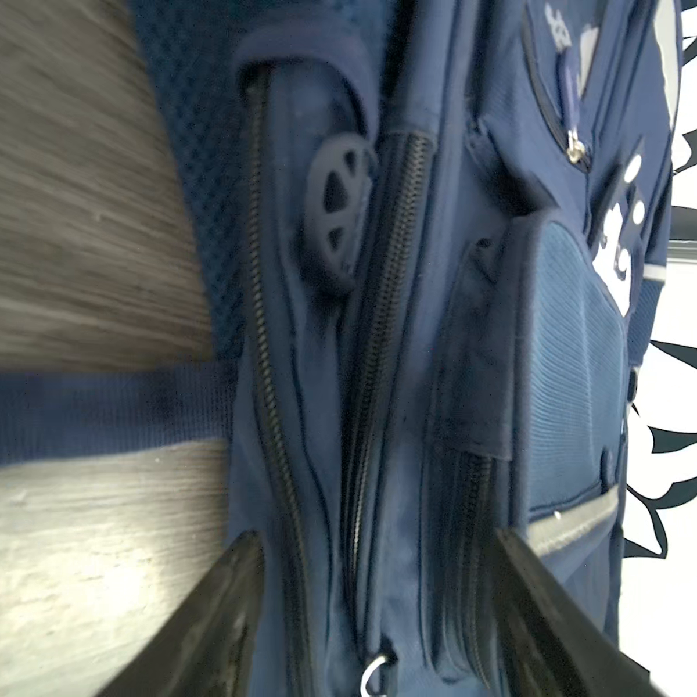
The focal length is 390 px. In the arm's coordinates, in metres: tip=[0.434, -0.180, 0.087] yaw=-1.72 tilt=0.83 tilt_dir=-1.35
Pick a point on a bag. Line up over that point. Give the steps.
Bag: at (431, 168)
Spot straight below the gripper: (335, 535)
Gap right in the picture ~ 0.028 m
Gap up in the picture ~ 0.088 m
Picture right, in the arm's axes = (cos(yaw), sin(yaw)) = (cos(-1.72), sin(-1.72)) = (-0.149, -0.989)
Picture up, in the arm's axes = (-sin(yaw), cos(yaw)) = (0.989, -0.149)
Move = gap right * picture right + gap up * picture up = 0.028 * (-0.149, -0.989) + 0.088 * (0.989, -0.149) = (0.083, -0.041) m
New position = tip + move = (0.434, -0.180) + (0.083, -0.041) = (0.517, -0.221) m
Distance to move = sqrt(0.083**2 + (-0.041)**2) = 0.093 m
Lined up before moving (within 0.02 m)? 0.093 >= 0.02, so no
